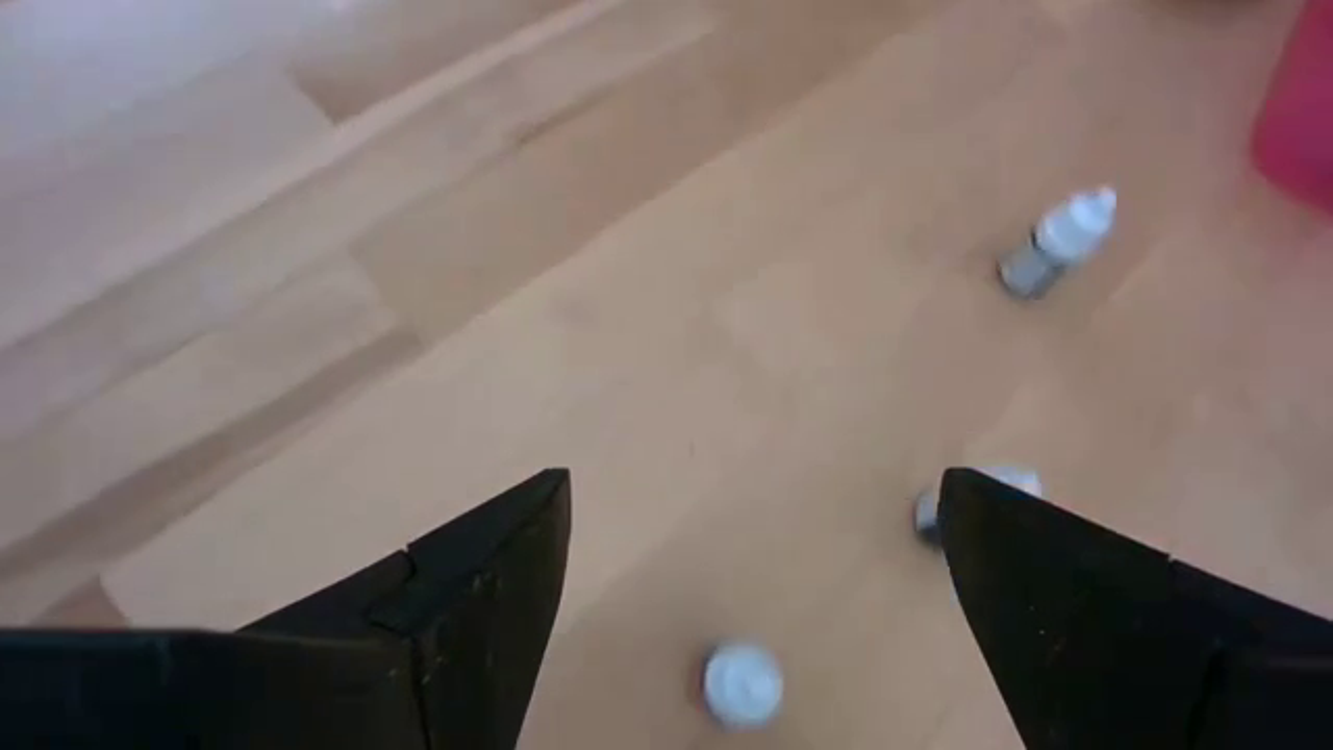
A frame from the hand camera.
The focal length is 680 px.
To grasp the bottle at x=1071, y=230, what opening width is needed? In cm, please.
2.0 centimetres
Give me the range from the camera to the bottle at x=1071, y=230. In cm, please.
22.6 centimetres
